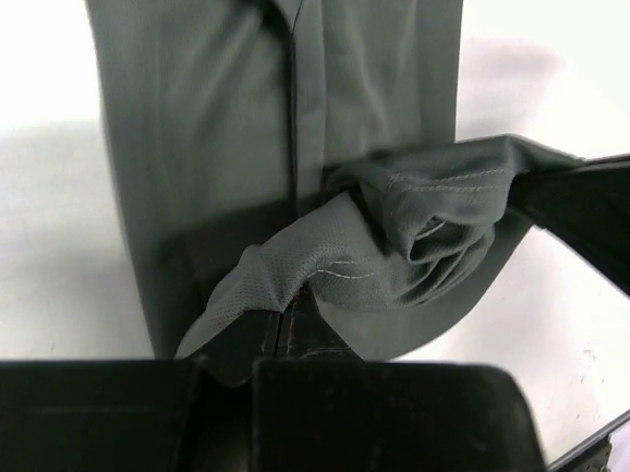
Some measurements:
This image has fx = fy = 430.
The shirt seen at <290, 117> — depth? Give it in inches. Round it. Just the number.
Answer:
8
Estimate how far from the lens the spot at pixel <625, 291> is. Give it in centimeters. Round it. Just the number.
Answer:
17
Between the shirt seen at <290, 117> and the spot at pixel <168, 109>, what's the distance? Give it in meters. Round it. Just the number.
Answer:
0.06
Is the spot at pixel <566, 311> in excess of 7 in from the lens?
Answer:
yes
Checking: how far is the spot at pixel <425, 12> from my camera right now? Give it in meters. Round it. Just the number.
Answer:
0.22
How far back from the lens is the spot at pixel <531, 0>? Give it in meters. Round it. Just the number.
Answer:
0.26
